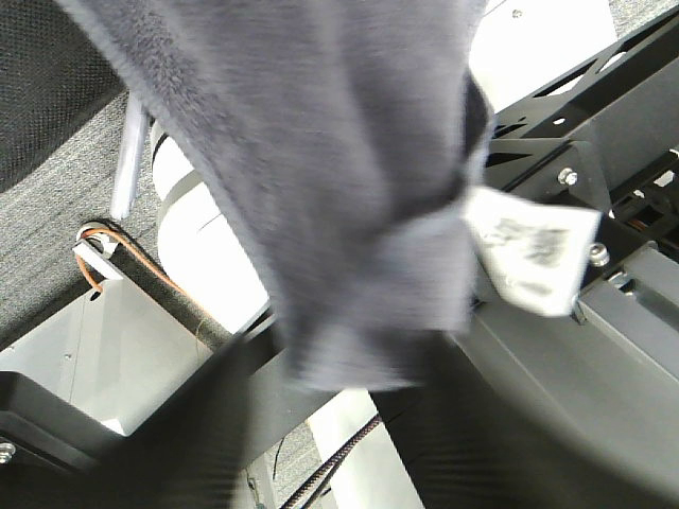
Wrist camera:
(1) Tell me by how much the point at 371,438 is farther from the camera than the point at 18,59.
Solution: 8.1 inches.
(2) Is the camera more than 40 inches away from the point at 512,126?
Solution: No.
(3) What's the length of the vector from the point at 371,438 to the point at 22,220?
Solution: 34.1 inches.
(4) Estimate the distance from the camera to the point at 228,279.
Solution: 20.4 inches.
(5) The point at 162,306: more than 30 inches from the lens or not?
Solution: Yes.
